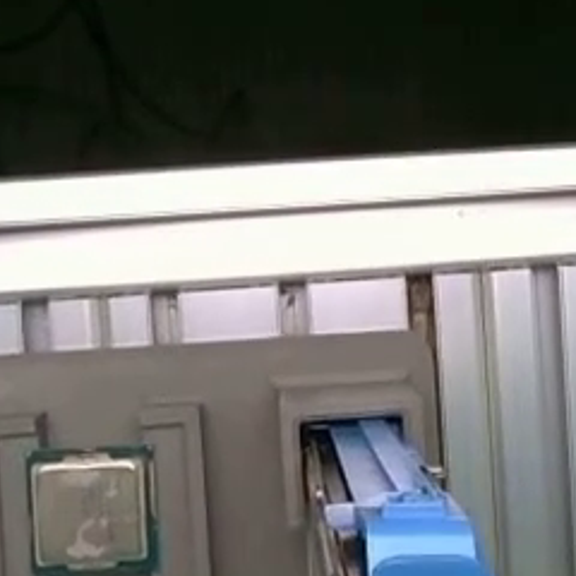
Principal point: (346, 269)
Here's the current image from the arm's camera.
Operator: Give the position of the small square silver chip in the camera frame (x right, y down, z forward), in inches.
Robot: (-2.9, 2.8, 10.8)
